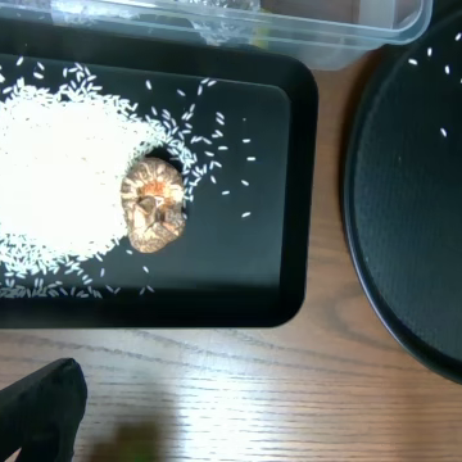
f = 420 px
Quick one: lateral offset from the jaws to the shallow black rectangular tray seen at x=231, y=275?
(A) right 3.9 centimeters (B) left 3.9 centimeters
B

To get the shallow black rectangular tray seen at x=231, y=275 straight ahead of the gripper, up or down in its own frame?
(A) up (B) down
B

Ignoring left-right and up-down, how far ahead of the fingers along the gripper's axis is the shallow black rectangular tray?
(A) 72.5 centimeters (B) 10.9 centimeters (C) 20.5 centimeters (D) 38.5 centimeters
C

